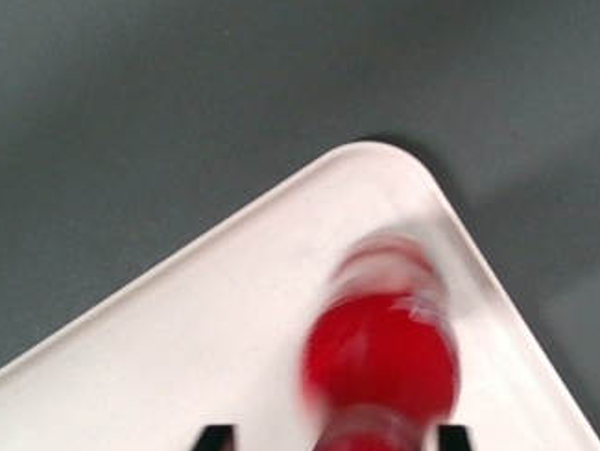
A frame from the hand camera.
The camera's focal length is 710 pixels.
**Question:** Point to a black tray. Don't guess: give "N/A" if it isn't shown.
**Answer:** N/A

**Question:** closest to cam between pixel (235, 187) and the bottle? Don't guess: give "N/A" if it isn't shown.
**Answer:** The bottle.

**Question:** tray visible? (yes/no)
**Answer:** Yes.

